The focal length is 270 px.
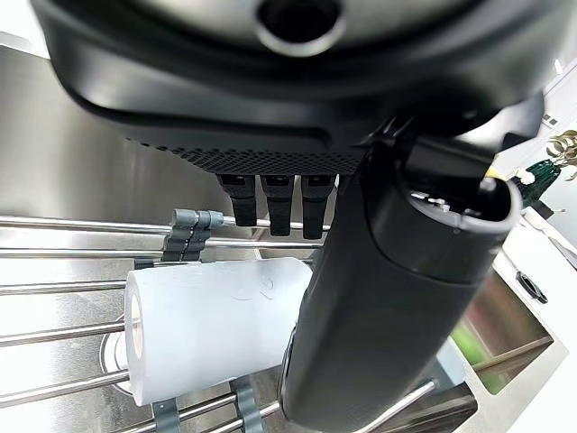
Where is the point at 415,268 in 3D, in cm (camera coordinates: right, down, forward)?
(2.3, 0.9, 5.7)

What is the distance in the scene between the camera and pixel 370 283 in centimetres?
6.2

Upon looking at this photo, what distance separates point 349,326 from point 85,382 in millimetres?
214

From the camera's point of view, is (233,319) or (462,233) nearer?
(462,233)

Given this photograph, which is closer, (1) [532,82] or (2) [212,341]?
(1) [532,82]

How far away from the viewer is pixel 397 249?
0.06m

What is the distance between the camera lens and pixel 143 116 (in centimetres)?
5.4

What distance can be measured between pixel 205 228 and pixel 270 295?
7.2 centimetres

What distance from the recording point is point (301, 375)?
0.08m

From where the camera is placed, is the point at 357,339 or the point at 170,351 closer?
the point at 357,339

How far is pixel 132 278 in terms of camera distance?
16.8 cm

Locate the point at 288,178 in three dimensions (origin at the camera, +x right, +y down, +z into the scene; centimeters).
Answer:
(-0.6, -2.1, 11.9)

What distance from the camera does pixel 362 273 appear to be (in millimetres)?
62

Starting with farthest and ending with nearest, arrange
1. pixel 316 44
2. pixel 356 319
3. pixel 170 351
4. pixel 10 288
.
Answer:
pixel 10 288 → pixel 170 351 → pixel 356 319 → pixel 316 44

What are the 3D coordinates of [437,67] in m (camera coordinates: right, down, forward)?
(0.021, -0.025, 0.043)

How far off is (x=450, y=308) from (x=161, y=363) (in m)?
0.15

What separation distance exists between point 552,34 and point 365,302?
5.7 centimetres

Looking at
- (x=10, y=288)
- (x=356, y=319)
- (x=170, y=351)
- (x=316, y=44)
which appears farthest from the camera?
(x=10, y=288)

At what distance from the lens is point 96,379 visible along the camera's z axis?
0.619 ft

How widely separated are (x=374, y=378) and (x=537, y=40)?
0.08m

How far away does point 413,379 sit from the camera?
0.07 metres

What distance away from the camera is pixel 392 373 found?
7.3 cm

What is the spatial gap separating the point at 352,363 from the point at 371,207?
4.3cm
